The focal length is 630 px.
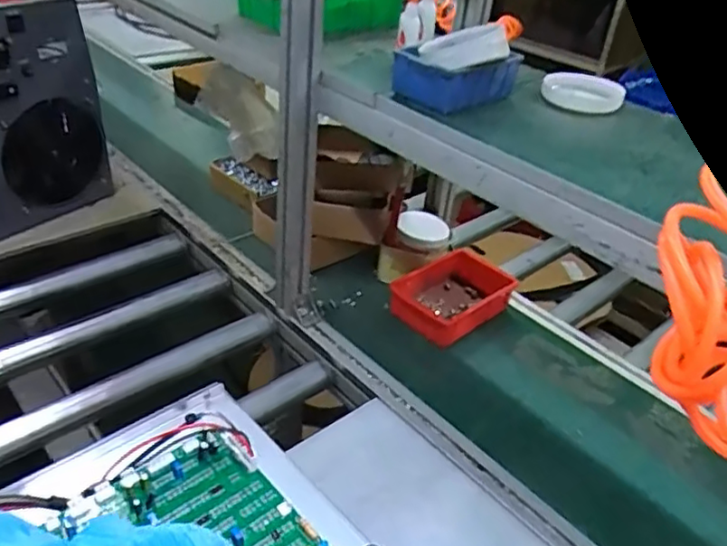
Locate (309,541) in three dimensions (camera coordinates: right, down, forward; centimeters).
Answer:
(-3.6, 18.2, 42.7)

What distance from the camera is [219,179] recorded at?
127.4 cm

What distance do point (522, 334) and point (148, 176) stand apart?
2.668 feet

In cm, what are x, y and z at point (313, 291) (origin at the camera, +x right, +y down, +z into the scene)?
(-8.5, 3.1, 106.3)

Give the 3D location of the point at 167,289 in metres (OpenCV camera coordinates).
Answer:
(-0.332, 0.028, 1.069)

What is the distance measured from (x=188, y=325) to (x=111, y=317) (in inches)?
4.74

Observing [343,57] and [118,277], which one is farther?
[118,277]

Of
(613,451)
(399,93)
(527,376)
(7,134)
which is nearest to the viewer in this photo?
(399,93)

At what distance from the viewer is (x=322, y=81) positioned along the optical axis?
2.724 feet

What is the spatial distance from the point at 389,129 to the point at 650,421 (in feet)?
1.812

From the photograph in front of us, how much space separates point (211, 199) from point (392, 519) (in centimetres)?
76.0

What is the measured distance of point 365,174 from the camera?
108.9 centimetres

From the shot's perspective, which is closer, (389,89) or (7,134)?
(389,89)

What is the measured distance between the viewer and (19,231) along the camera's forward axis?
3.582 feet

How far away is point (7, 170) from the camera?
1.138 m

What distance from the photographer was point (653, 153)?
0.687 meters

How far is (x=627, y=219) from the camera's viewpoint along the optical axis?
0.570m

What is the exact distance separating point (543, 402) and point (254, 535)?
590 mm

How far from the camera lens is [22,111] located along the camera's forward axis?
1051 mm

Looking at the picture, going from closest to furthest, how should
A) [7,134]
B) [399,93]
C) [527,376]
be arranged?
[399,93]
[527,376]
[7,134]

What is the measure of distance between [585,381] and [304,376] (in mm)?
430

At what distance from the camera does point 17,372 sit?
0.934m

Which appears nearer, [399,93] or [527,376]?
[399,93]
